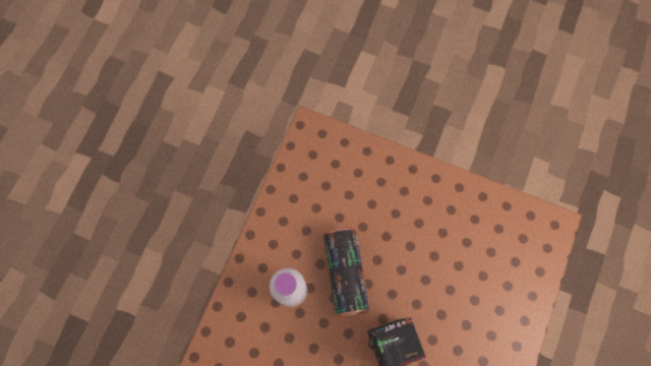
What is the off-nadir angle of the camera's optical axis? About 15 deg.
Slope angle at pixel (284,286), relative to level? About 1 deg.
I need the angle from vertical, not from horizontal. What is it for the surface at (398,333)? About 90 deg.
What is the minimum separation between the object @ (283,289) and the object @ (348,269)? About 38 mm.
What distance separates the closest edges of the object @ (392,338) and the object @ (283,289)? About 109 mm.
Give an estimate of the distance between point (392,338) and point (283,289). About 161 mm.
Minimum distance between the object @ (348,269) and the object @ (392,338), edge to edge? About 25 mm.
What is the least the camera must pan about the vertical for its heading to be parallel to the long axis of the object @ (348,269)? About 9 deg.
